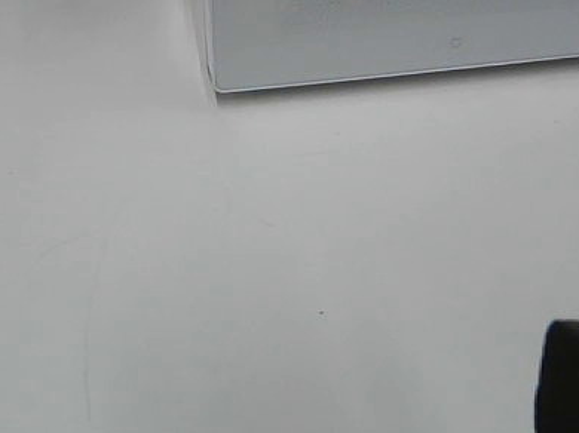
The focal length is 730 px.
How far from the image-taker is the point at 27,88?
0.565 metres

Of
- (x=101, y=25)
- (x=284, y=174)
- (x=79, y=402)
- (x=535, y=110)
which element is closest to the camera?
(x=79, y=402)

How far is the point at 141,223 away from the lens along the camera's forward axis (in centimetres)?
47.5

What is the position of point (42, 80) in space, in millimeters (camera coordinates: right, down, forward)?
(-195, -107, 572)

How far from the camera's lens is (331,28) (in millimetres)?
517

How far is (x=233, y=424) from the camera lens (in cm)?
38.3

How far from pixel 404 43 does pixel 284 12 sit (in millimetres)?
95

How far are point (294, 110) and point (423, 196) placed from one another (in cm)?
12.2

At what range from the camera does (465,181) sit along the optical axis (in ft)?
1.653

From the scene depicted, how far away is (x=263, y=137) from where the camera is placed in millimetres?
531

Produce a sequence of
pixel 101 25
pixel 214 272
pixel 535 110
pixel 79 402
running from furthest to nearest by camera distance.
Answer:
pixel 101 25
pixel 535 110
pixel 214 272
pixel 79 402

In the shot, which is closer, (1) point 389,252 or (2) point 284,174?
(1) point 389,252

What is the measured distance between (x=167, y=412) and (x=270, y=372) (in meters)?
0.060

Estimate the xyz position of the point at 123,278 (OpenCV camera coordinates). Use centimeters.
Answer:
(-10.2, 3.8, 44.5)

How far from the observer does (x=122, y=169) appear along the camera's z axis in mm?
507

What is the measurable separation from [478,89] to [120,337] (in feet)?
1.083

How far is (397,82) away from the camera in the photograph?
574 millimetres

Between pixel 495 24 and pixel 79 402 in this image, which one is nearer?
pixel 79 402

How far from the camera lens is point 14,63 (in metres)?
0.586

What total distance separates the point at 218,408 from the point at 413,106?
28.1cm

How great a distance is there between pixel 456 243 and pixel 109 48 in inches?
12.85

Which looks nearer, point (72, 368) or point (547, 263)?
point (72, 368)

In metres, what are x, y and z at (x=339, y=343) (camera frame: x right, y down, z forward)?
(0.028, 0.072, 0.418)
